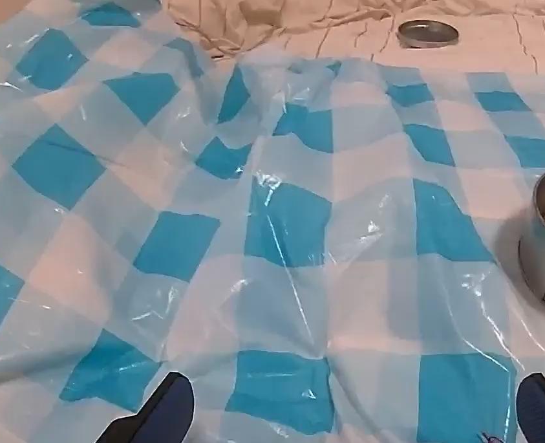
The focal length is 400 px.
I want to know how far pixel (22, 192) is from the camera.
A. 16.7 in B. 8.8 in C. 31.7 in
B.
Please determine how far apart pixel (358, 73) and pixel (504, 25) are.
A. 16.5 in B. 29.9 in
A.
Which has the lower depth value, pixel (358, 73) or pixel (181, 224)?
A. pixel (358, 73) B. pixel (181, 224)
B.
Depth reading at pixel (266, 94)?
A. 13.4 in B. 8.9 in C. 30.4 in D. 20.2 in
A.
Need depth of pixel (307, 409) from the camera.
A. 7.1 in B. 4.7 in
A.
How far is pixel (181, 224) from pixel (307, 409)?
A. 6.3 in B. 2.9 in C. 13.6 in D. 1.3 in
A.
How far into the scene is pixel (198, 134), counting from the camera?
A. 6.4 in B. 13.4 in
B.
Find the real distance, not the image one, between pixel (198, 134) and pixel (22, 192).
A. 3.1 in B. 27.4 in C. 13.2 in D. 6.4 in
D.
